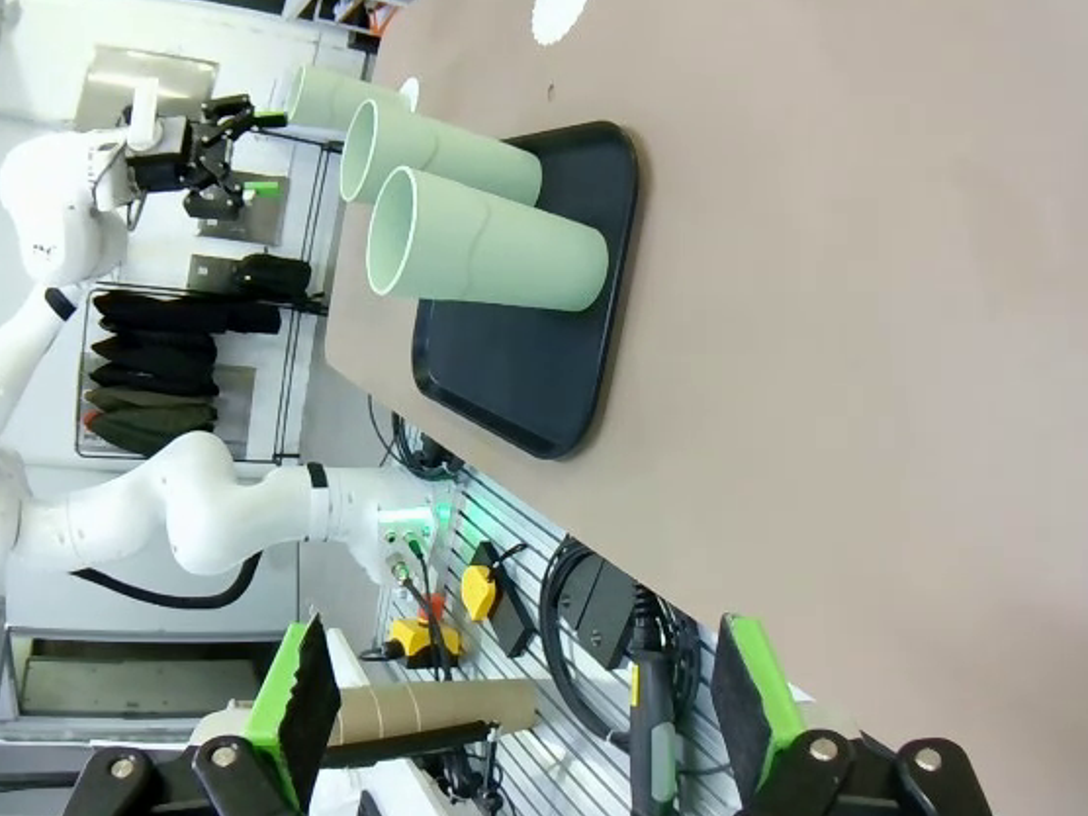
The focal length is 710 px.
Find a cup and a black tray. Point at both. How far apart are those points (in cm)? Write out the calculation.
Cup: at (449, 239), depth ≈ 43.1 cm
Black tray: at (513, 368), depth ≈ 61.9 cm
Difference in the image plane ≈ 7.6 cm
Depth difference = 61.9 - 43.1 = 18.8 cm
Total distance = sqrt(difference in the image plane^2 + depth difference^2) = sqrt(7.6^2 + 18.8^2) = 20.3 cm
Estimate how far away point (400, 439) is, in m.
1.090
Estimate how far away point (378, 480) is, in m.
1.027
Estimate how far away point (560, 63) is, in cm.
57.4
